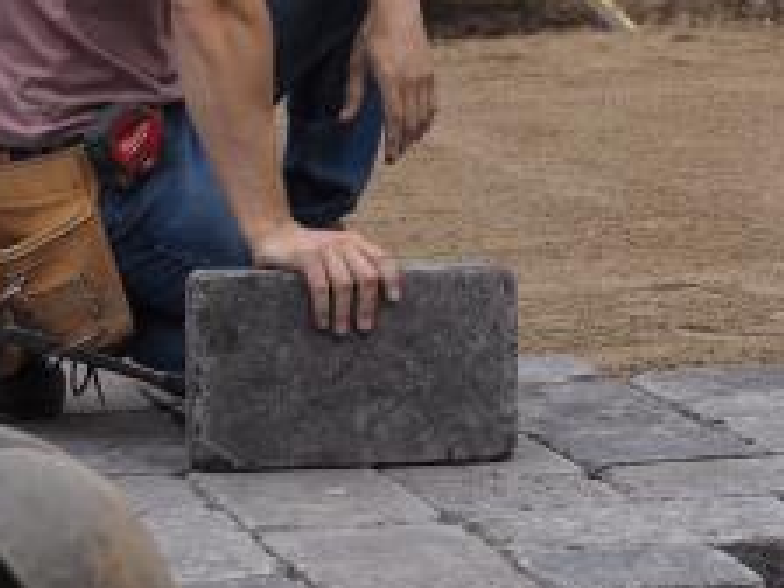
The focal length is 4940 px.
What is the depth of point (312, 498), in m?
6.853
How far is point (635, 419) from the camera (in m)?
7.509
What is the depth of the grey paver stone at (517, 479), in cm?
700.3
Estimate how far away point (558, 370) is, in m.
8.196
